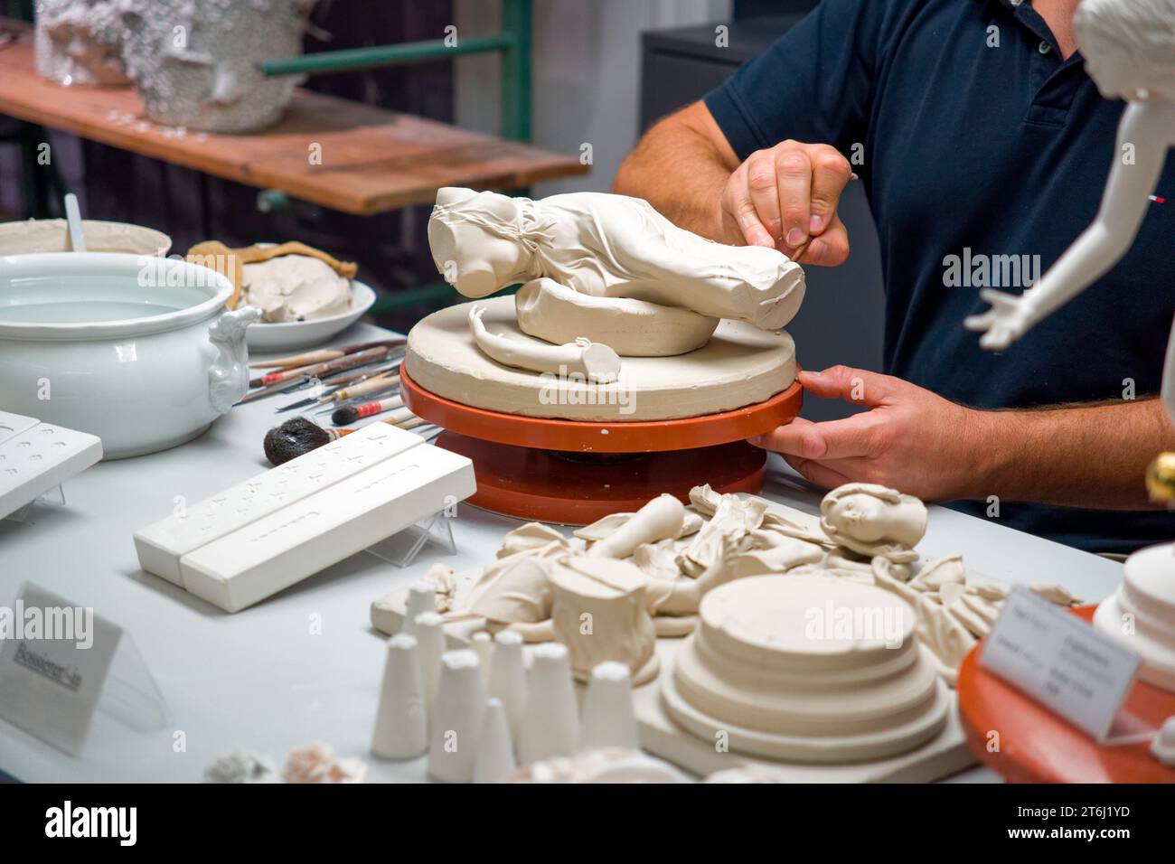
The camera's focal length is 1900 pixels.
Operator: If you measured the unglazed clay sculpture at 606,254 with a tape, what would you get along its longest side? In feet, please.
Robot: roughly 0.9 ft
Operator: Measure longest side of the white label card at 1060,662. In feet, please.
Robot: roughly 0.3 ft
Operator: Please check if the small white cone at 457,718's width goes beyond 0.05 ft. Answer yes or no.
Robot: yes
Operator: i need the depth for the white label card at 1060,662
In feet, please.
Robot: roughly 3.5 ft
